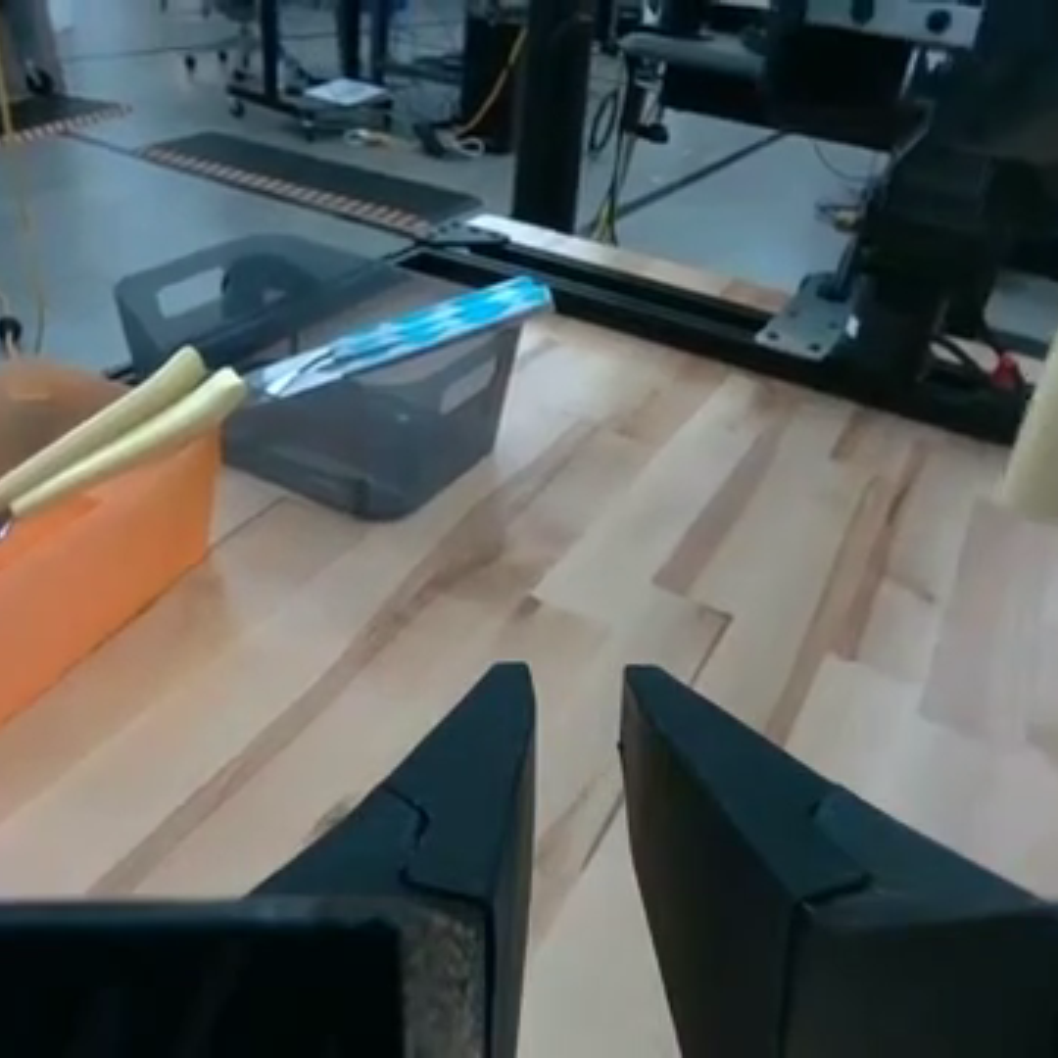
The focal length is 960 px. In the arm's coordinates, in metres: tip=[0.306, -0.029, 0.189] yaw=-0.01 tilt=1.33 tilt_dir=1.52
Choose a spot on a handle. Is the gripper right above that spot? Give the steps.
Handle: pixel (168, 430)
Going straight down, the gripper lands: below the picture
Gap right in the picture: about -0.132 m
Gap up in the picture: about 0.284 m
Picture right, in the arm's axes = (cos(yaw), sin(yaw)) = (cos(-0.01), sin(-0.01)) = (1.000, -0.010)
Picture up, in the arm's axes = (-sin(yaw), cos(yaw)) = (0.010, 1.000)
Move = gap right * picture right + gap up * picture up = -0.132 * (1.000, -0.010) + 0.284 * (0.010, 1.000) = (-0.129, 0.285) m
New position = tip + move = (0.306, -0.029) + (-0.129, 0.285) = (0.177, 0.256) m
Distance to move = sqrt((-0.129)^2 + 0.285^2) = 0.313 m
Lined up (within 0.02 m)? 0.313 >= 0.02, so no
